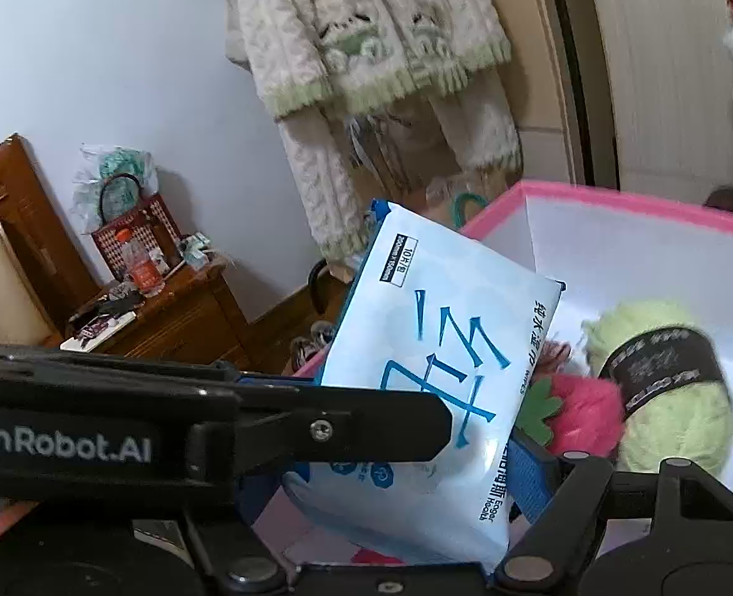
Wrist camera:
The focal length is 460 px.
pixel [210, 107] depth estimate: 128.3 cm
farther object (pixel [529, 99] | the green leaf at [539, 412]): Pixel [529, 99]
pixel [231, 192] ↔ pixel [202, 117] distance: 26.1 cm
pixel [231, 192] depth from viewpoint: 141.2 cm
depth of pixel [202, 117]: 128.0 cm
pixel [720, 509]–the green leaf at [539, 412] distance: 13.9 cm
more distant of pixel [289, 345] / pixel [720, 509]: Pixel [289, 345]
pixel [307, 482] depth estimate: 11.7 cm
